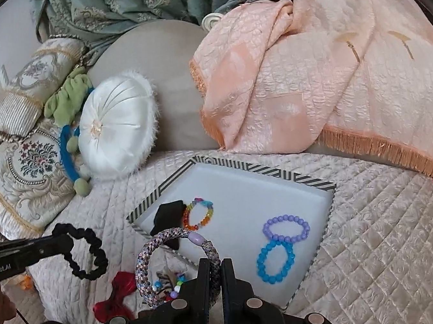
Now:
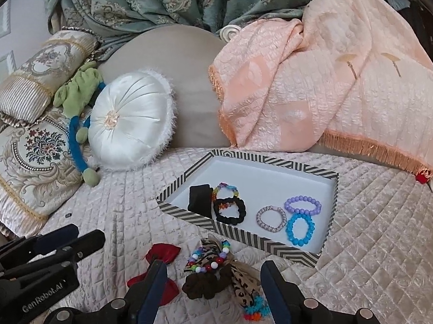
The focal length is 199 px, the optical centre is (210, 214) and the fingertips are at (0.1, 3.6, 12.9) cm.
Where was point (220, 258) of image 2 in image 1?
[170, 298]
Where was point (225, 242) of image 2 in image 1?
[181, 277]
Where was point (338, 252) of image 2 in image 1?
[320, 294]
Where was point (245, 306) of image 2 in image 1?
out of view
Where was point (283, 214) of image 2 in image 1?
[259, 239]
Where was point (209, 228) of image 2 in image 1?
[174, 254]
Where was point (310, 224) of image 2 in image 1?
[289, 255]
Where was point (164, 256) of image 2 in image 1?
[126, 285]
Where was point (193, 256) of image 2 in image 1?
[153, 287]
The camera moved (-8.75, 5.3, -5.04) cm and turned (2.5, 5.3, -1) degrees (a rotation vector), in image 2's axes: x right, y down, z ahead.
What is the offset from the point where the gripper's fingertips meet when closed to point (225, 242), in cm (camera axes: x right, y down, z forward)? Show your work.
Same point in image 1: (181, 277)
Lens distortion: small
Corrected for the turn = (181, 277) rotated by (-2.5, -5.3, 1) degrees = (160, 287)
Parallax in x = 160 − 225 = -65 px
Pixels from centre = 160 − 210 = -50 px
Depth = (focal length × move right − pixels from centre × move ahead) ÷ parallax = (199 × (-8.75) − (-50) × (-5.04)) ÷ (-65) = (-1741.25 − 252) ÷ (-65) = -1993.25 ÷ (-65) = 30.7 cm
Right of the camera = (x − centre x) × depth ÷ focal length = (225 − 210) × 30.7 ÷ 199 = 2.3 cm
Down from the camera = (y − centre y) × depth ÷ focal length = (242 − 214) × 30.7 ÷ 199 = 4.3 cm
From the fingertips = (right, down, depth) − fingertips = (2.3, 4.3, 30.7) − (0.1, 3.6, 12.9) = (2.2, 0.7, 17.8) cm
Between the fingers? no
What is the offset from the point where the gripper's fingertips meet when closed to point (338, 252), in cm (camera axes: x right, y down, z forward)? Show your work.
Same point in image 1: (320, 294)
Lens distortion: too large to triangulate
Depth ≈ 26.8 cm
Right of the camera ≈ 20.7 cm
Down from the camera ≈ 6.1 cm
From the fingertips = (right, down, depth) − fingertips = (20.7, 6.1, 26.8) − (0.1, 3.6, 12.9) = (20.6, 2.5, 13.9) cm
Between the fingers? no
